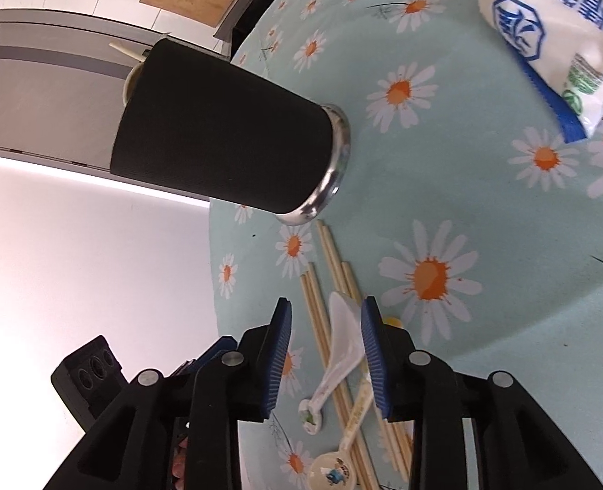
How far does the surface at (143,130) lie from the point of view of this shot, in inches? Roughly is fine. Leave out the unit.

5

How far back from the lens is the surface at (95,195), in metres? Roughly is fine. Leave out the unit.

1.32

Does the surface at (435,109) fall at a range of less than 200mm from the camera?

yes

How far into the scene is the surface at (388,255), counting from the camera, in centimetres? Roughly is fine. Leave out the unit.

17

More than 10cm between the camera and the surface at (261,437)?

yes

